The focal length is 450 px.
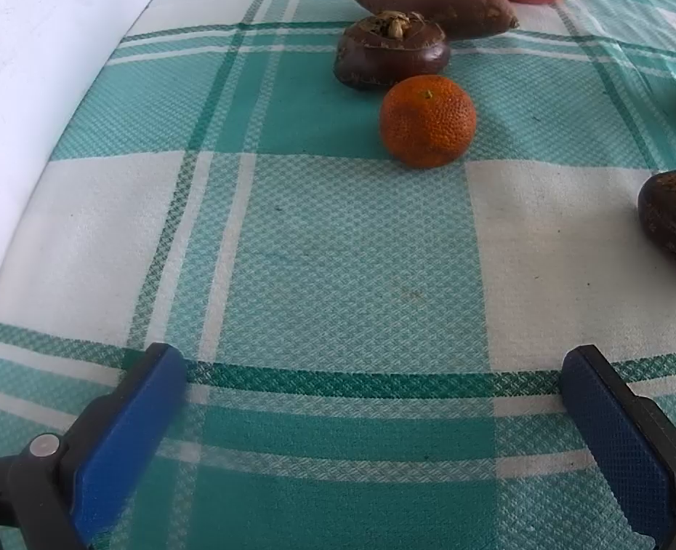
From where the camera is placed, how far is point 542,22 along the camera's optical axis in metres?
0.20

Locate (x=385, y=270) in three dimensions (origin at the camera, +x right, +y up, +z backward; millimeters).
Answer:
(14, 1, -129)

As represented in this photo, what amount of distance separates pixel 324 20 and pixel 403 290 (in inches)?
6.15

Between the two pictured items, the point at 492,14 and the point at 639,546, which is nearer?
the point at 639,546

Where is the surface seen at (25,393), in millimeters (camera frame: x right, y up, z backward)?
(-97, -40, -112)

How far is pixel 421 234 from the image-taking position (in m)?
0.13

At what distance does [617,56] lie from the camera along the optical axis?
0.587 feet

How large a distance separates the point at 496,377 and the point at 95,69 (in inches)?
8.85

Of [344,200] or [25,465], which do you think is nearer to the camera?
[25,465]

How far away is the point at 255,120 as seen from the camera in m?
0.16

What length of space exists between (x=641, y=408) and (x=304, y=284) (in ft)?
0.30

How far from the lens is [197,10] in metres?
0.22

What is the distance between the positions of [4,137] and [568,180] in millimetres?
211

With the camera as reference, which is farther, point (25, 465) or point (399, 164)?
point (399, 164)

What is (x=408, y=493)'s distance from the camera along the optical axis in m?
0.10

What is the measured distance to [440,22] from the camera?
0.17m

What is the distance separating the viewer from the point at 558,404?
10.4 centimetres
